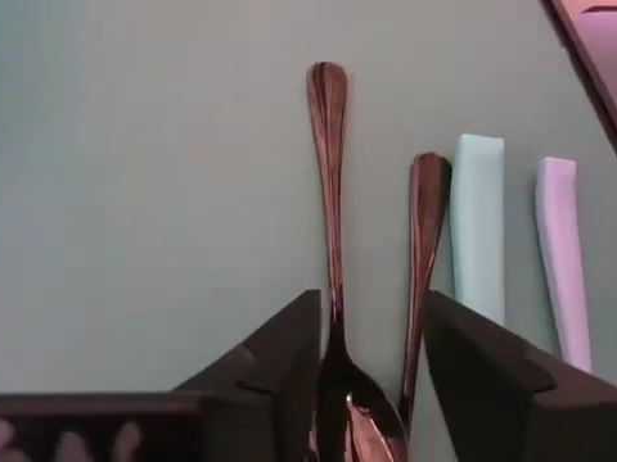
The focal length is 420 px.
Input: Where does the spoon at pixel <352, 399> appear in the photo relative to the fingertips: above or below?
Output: Below.
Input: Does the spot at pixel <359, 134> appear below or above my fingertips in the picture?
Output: Above.
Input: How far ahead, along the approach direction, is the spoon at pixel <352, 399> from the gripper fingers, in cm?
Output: 0.6 centimetres.
